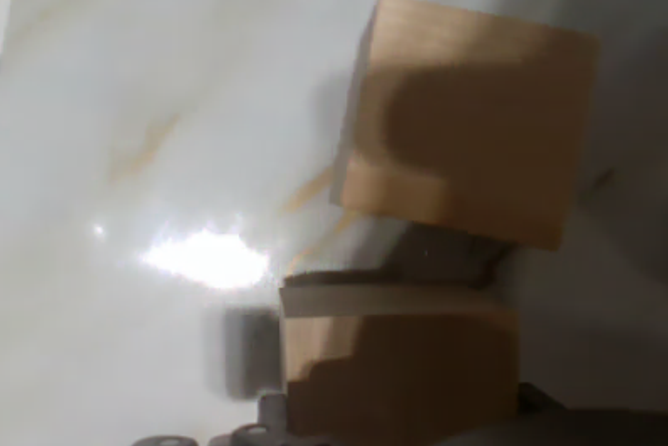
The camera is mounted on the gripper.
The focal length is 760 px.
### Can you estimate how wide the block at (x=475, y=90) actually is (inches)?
2.4 in

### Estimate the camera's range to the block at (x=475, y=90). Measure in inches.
8.1 in

